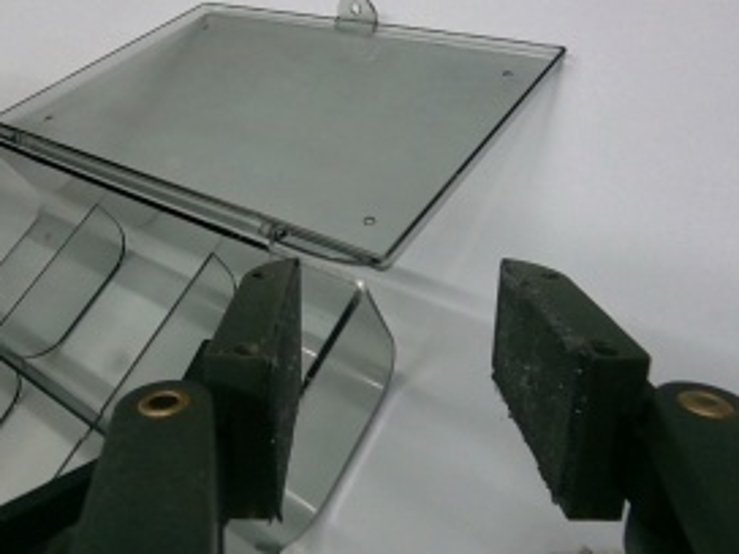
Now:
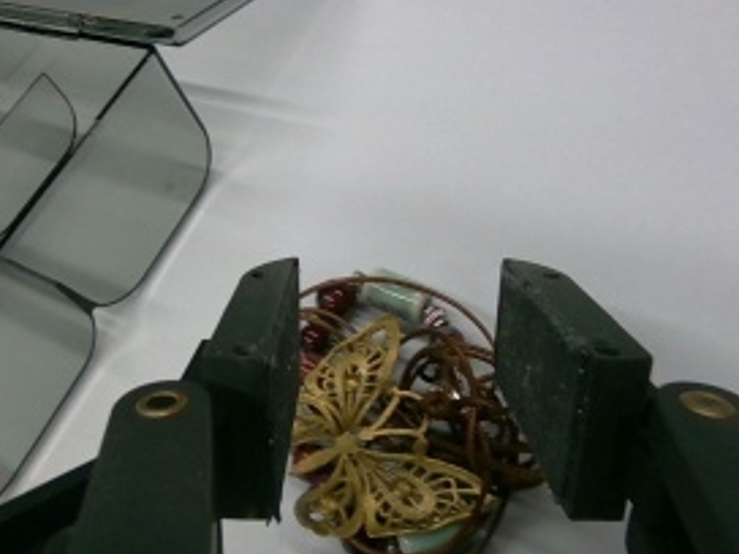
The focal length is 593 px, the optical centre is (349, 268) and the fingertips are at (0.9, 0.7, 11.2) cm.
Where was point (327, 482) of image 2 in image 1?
out of view
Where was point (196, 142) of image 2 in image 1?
[383, 347]
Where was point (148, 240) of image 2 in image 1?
[333, 463]
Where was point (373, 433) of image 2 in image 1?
out of view
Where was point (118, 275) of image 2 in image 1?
[304, 507]
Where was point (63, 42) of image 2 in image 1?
[252, 249]
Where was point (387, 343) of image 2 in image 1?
out of view
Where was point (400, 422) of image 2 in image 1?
out of view
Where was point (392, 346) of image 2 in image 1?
out of view
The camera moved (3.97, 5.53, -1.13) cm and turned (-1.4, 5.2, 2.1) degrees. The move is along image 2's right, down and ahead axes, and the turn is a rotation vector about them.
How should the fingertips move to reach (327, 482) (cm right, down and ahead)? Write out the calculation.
Match in image 1: out of view, so can't triangulate
Depth ≈ 11.8 cm
Right of the camera = (x - centre x) × depth / focal length = (327 - 349) × 11.8 / 593 = -0.4 cm
Down from the camera = (y - centre y) × depth / focal length = (482 - 268) × 11.8 / 593 = 4.3 cm
Offset = (right, down, depth) - fingertips = (-0.4, 4.3, 11.8) - (0.9, 0.7, 11.2) = (-1.3, 3.6, 0.6) cm
Would the fingertips close on that exact spot? no
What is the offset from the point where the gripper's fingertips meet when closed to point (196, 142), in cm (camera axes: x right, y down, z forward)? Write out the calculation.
Match in image 1: (383, 347)
Lens distortion: small
Corrected for the turn = (383, 347) rotated by (1.4, -5.2, -2.1) degrees = (332, 332)
Shift in y = 332 - 142 = 190 px
Pixels from centre = 332 - 268 = 64 px
Depth = (focal length × move down - pixels from centre × move ahead) / shift = (593 × 5.53 - 64 × (-1.13)) / 190 = (3279.29 - (-72.32)) / 190 = 3351.61 / 190 = 17.6 cm
Right of the camera = (x - centre x) × depth / focal length = (196 - 349) × 17.6 / 593 = -4.5 cm
Down from the camera = (y - centre y) × depth / focal length = (142 - 268) × 17.6 / 593 = -3.7 cm
Offset = (right, down, depth) - fingertips = (-4.5, -3.7, 17.6) - (0.9, 0.7, 11.2) = (-5.4, -4.4, 6.4) cm
Would the fingertips close on that exact spot? no
